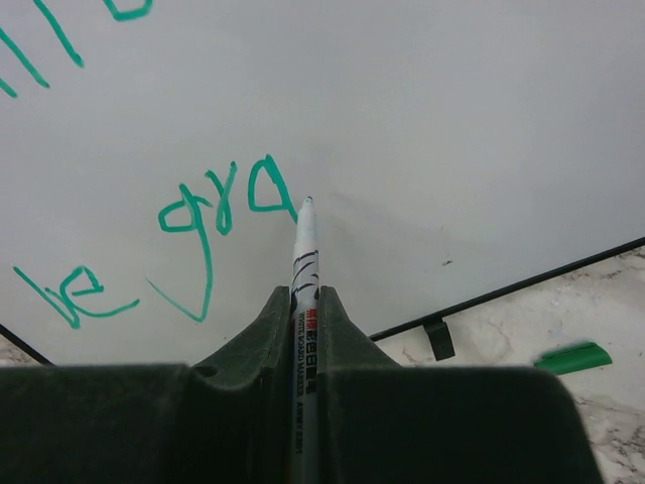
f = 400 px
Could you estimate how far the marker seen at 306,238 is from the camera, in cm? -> 15.8 cm
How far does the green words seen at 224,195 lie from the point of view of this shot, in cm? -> 19.8 cm
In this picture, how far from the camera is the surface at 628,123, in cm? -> 18.9 cm
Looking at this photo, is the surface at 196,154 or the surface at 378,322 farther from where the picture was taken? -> the surface at 378,322
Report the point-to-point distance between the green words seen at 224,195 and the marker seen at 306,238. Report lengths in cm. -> 6.3 cm
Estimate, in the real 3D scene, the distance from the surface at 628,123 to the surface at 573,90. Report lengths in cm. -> 3.6 cm
